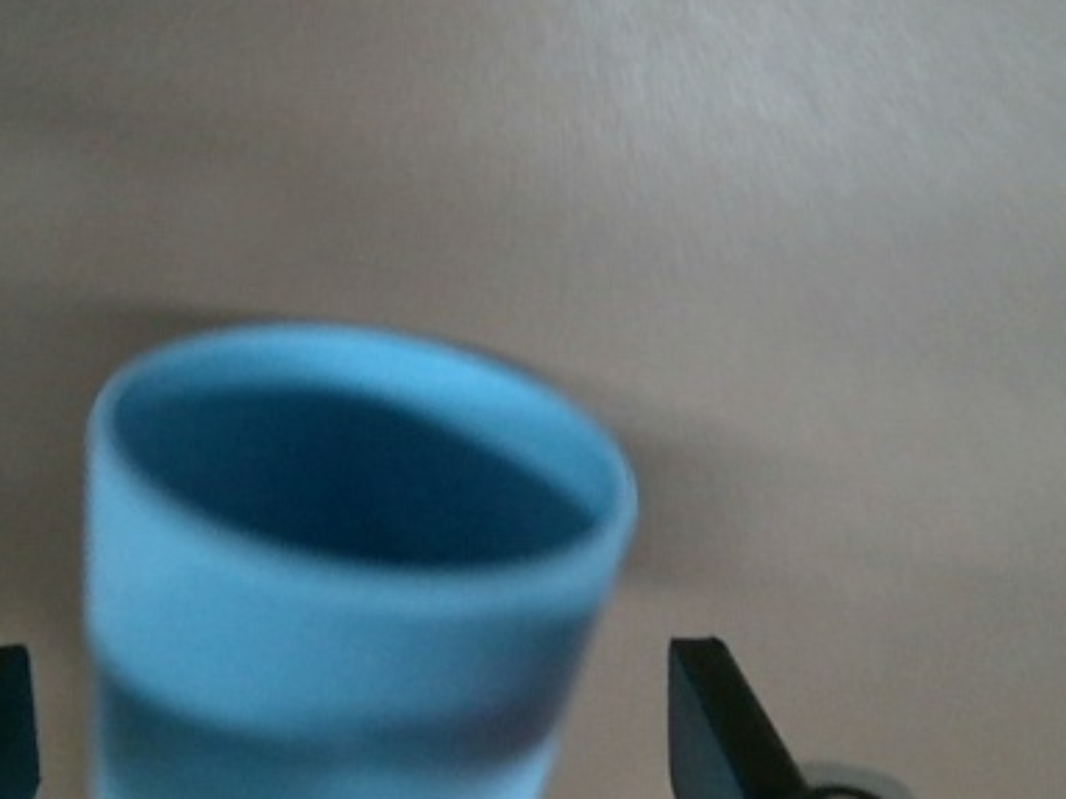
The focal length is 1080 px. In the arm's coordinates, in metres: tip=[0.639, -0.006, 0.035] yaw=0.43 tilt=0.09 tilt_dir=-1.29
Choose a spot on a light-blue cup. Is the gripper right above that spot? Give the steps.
Light-blue cup: pixel (357, 530)
Going straight down, the gripper lands at: (353, 661)
Gap right in the picture ≈ 0.000 m
Gap up in the picture ≈ 0.010 m
Picture right, in the arm's axes = (cos(yaw), sin(yaw)) = (cos(0.43), sin(0.43)) = (0.909, 0.417)
Picture up, in the arm's axes = (-sin(yaw), cos(yaw)) = (-0.417, 0.909)
Move = gap right × picture right + gap up × picture up = 0.000 × (0.909, 0.417) + 0.010 × (-0.417, 0.909) = (-0.004, 0.009) m
Goal = tip + move = (0.639, -0.006) + (-0.004, 0.009) = (0.635, 0.003) m
Distance to move = √((-0.004)² + 0.009²) = 0.010 m
Lined up (within 0.02 m)? 0.010 < 0.02, so yes
